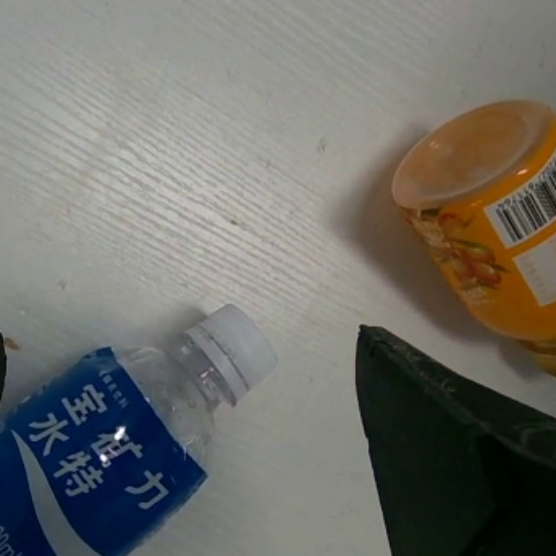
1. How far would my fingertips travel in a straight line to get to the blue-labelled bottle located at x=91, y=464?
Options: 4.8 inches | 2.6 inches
2.6 inches
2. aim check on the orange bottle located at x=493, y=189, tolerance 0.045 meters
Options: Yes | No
No
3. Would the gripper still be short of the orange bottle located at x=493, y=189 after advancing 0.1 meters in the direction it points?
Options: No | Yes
No
